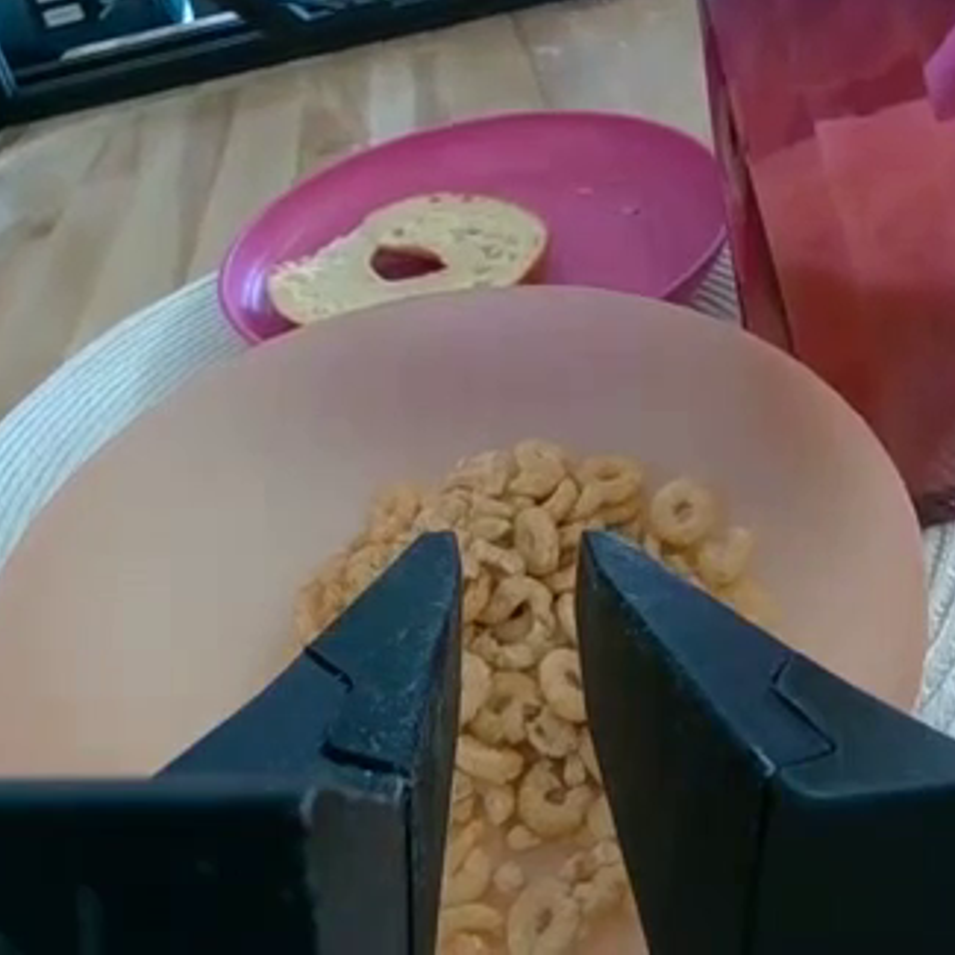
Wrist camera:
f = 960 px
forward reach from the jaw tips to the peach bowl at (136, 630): 84 mm.
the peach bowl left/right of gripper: Left.
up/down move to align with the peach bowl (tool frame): Down 59 mm.
